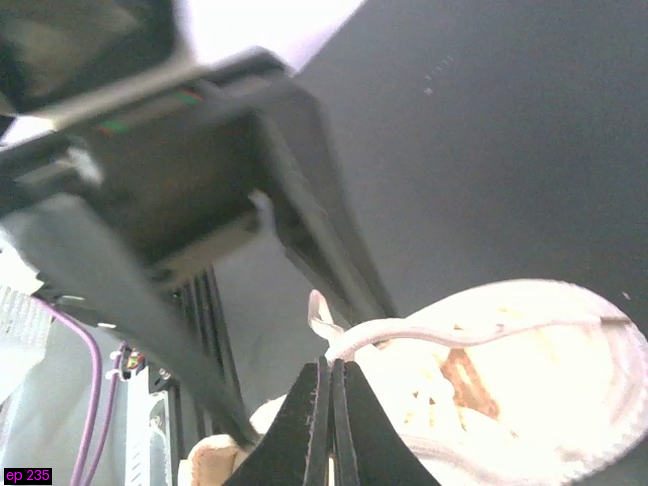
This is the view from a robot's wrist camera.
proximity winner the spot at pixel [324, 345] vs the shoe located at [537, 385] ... The shoe located at [537, 385]
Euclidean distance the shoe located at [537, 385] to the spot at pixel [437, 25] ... 16 in
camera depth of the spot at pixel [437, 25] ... 17 in
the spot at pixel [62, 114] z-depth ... 4 in
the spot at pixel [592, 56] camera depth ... 11 in
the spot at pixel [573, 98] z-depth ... 11 in
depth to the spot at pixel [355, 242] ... 5 in
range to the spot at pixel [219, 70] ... 5 in
